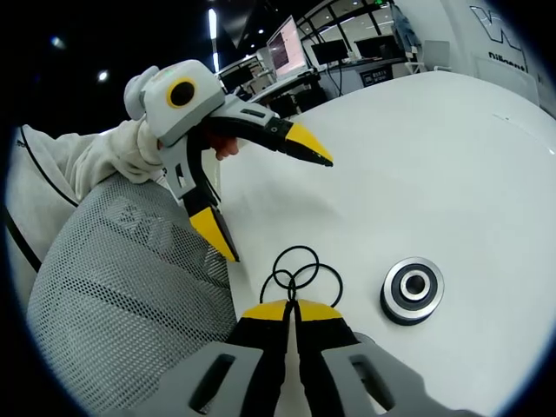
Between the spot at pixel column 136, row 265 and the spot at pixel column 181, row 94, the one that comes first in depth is the spot at pixel column 181, row 94.
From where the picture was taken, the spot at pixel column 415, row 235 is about 0.12 metres away.
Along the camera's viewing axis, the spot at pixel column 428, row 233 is 0.12 metres out.
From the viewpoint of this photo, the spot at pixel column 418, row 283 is 0.08 metres away.
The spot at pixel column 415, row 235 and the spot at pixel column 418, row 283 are 0.05 metres apart.
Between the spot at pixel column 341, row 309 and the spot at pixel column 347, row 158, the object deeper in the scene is the spot at pixel column 347, row 158.
